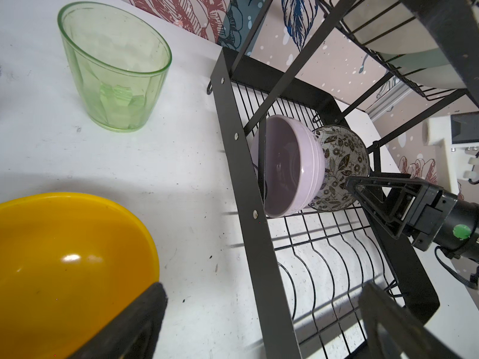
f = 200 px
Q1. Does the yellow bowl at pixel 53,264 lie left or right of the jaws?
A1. Confirmed: left.

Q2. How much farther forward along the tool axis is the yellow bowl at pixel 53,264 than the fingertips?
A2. Estimated 4.7 centimeters.

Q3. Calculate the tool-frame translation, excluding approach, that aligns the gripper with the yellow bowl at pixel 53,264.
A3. It's 15.3 centimeters to the left and 3.5 centimeters down in the gripper's frame.

